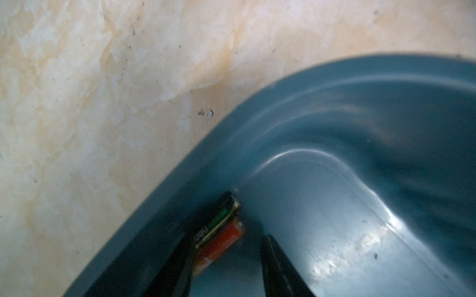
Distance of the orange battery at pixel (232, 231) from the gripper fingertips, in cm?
0.6cm.
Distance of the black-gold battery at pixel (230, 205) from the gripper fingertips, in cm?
1.9cm.
